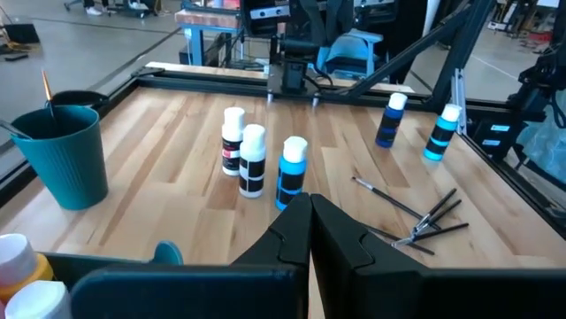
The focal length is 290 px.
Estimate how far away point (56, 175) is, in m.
0.307
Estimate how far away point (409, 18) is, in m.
1.722
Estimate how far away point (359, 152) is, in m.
0.521
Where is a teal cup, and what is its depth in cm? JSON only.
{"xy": [64, 154], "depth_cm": 29.4}
